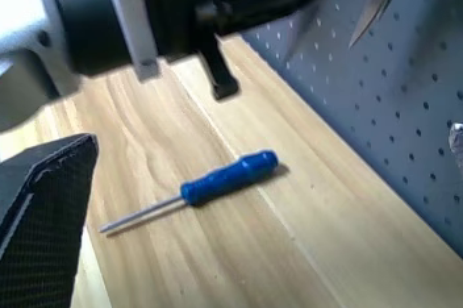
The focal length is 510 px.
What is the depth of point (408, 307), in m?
0.332
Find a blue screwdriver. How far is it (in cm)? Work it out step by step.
Location: (255, 167)
Endpoints: (103, 232), (276, 158)
Size in pixels = √((276 − 103)² + (232 − 158)²) = 188 px
Actual size ≈ 15.2 cm
Depth = focal length × actual size ÷ size in pixels = 510 × 15.2 ÷ 188 = 41.2 cm
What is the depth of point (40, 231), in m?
0.074
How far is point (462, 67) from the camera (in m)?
0.347
